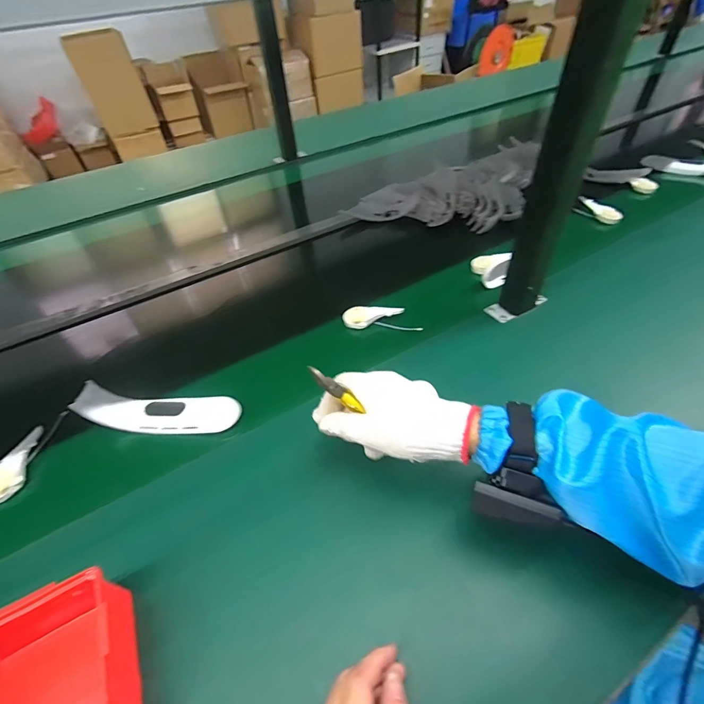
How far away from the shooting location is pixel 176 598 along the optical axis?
439 mm

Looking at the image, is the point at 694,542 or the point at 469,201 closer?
the point at 694,542

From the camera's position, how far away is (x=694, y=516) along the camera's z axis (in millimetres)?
259

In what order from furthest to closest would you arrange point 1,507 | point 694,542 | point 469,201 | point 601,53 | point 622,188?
point 622,188 → point 469,201 → point 1,507 → point 601,53 → point 694,542

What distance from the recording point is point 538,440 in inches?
12.28

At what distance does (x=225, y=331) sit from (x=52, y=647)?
2.429ft

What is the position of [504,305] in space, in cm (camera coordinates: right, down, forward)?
(24.9, -7.7, 60.1)

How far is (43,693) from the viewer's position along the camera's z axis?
0.323m

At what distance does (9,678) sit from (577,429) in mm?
523

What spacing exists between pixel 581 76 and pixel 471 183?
0.460m

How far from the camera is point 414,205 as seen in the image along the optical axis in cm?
83.7

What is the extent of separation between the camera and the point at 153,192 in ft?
7.335

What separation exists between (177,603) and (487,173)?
1.006 metres

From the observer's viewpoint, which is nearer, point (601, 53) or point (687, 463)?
point (687, 463)

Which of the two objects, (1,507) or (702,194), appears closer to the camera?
(1,507)

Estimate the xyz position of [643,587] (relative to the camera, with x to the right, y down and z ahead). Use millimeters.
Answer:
(270, 218, 340)

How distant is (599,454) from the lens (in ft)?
0.923

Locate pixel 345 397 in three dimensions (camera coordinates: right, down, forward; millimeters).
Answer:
(-6, 46, 371)

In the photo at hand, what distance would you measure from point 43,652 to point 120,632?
0.107 m

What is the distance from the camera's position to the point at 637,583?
1.125 feet

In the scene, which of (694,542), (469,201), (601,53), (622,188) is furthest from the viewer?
(622,188)

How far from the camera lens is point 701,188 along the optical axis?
0.907m

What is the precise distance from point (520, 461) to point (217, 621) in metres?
0.403
